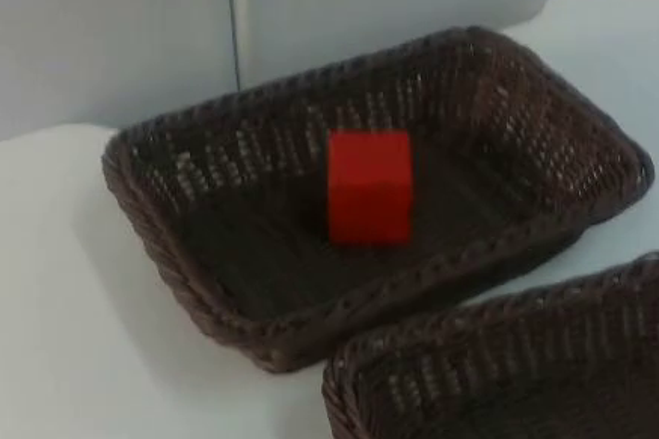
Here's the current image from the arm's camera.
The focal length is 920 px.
the red cube at [370, 163] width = 4.7 centimetres
the red cube at [370, 163] depth from viewpoint = 54.1 centimetres
